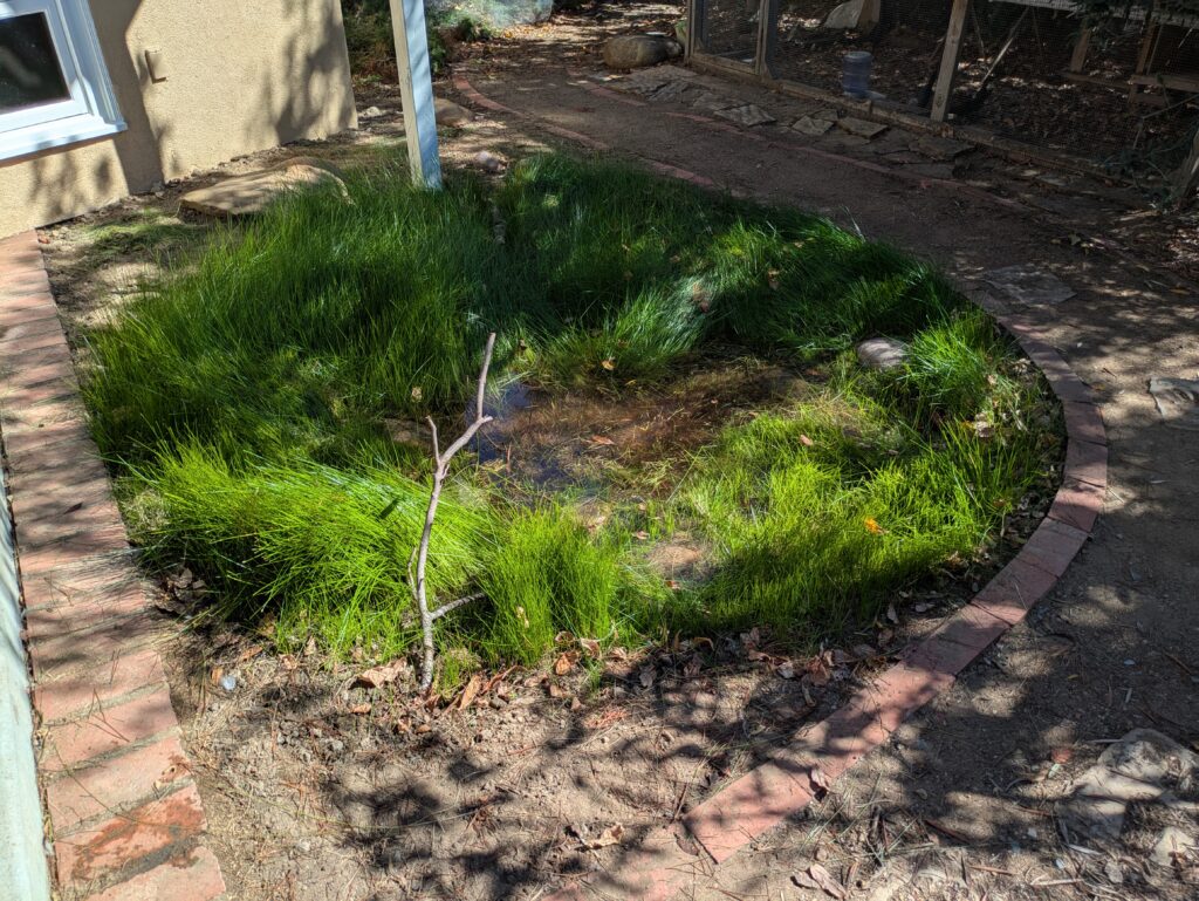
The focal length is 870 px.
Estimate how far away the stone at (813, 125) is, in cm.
517.0
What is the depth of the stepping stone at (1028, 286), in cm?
317.5
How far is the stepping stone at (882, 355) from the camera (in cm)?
274.5
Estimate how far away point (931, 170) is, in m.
4.51
